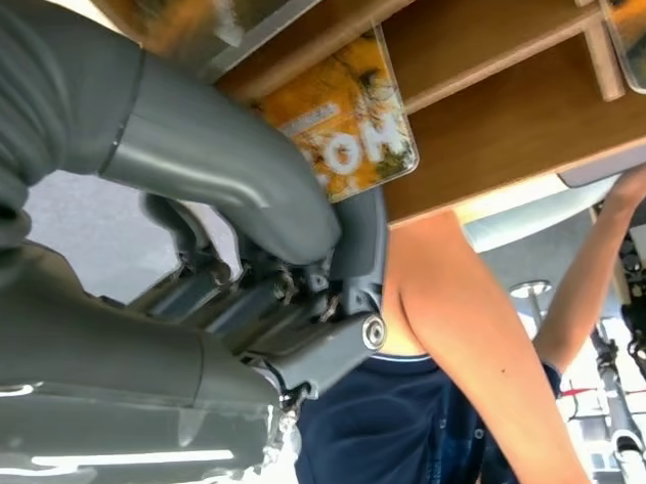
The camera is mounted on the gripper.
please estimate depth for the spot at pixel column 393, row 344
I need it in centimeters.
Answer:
43.2 cm
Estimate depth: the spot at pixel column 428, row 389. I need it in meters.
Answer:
0.443 m
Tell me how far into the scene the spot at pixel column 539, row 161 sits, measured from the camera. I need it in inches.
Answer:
4.9 in
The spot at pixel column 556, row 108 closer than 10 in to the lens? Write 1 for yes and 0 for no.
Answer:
1
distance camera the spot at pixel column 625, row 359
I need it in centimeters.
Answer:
210.1 cm
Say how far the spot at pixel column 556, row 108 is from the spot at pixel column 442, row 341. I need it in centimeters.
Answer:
31.5 cm
